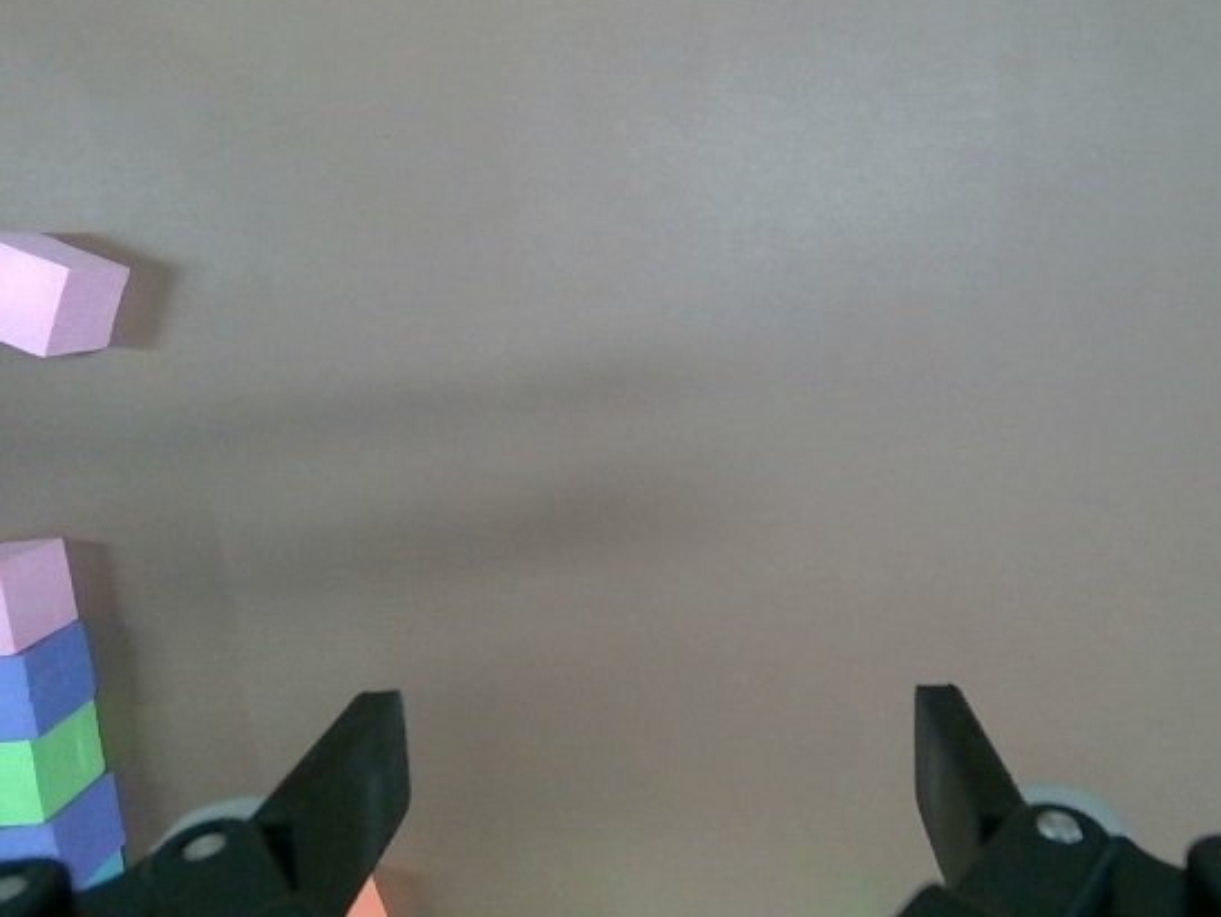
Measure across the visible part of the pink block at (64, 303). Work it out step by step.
Physical size ≈ 7.2 cm
Edges: (64, 244), (64, 354)
Size in pixels = 354 - 244 = 110 px
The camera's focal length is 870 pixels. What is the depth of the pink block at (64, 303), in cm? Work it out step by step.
Depth = focal length * physical size / size in pixels = 870 * 7.2 / 110 = 56.9 cm
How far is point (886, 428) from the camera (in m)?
0.625
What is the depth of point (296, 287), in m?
0.595
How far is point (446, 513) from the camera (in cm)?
62.2
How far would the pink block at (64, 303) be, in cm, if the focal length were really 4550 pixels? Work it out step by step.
Depth = focal length * physical size / size in pixels = 4550 * 7.2 / 110 = 297.8 cm
